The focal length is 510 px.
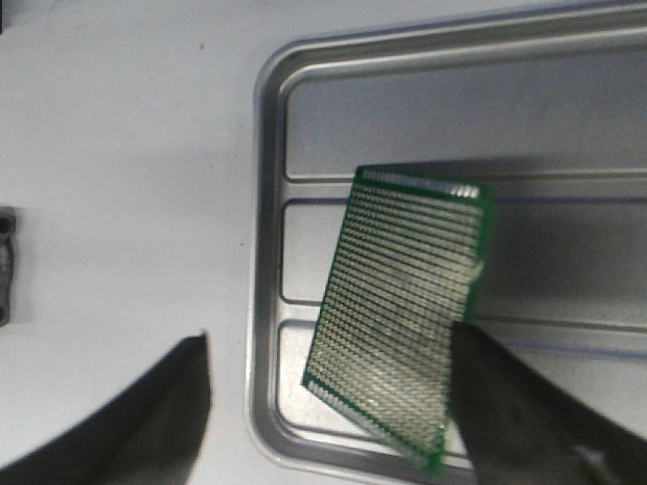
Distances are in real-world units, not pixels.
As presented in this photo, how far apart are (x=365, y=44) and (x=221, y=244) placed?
9.3 centimetres

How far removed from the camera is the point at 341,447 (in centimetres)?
18.4

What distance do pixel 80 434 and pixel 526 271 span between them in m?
0.134

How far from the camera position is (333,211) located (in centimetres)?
18.6

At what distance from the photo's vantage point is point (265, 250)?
0.631 feet

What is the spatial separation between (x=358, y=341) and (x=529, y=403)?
3.26 inches

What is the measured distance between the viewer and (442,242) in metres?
0.151

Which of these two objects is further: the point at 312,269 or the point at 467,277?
the point at 312,269

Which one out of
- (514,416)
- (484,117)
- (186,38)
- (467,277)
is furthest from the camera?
(186,38)

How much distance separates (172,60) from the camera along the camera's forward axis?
0.212 metres

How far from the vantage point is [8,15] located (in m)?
0.244

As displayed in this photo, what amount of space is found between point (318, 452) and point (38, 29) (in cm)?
22.4

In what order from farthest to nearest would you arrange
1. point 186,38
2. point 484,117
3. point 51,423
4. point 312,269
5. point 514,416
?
point 51,423 → point 186,38 → point 312,269 → point 484,117 → point 514,416

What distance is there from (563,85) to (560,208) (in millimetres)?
38

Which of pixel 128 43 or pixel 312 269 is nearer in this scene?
pixel 312 269

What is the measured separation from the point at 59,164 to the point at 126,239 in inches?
1.99

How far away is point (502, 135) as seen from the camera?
16.6 cm

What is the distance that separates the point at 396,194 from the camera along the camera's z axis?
159 mm

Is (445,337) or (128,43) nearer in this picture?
(445,337)

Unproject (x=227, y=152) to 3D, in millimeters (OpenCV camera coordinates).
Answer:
(-38, -36, 203)

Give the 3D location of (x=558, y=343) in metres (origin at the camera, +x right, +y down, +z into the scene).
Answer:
(0.073, 0.031, 0.161)

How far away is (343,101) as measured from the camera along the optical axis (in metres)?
0.184

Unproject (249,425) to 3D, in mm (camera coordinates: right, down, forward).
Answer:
(-28, 69, 195)
